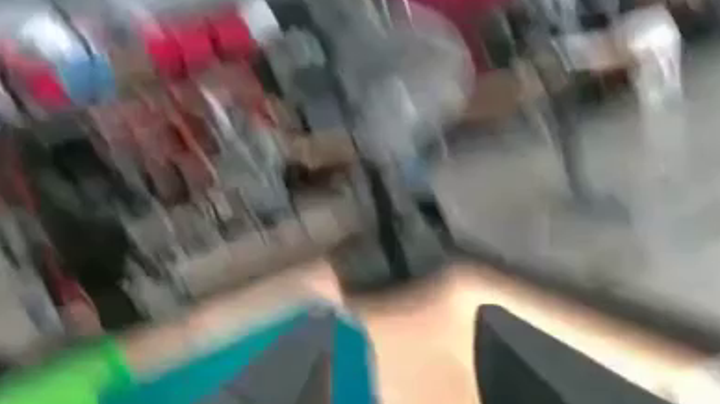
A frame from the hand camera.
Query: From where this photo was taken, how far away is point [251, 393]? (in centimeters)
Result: I'd say 7.1 centimeters.
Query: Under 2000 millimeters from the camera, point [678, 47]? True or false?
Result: False
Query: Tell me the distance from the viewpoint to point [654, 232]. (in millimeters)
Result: I'd say 2368 millimeters.
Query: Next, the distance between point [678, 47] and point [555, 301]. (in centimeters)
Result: 401.7 centimeters
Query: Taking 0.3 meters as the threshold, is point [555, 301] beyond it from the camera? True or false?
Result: True
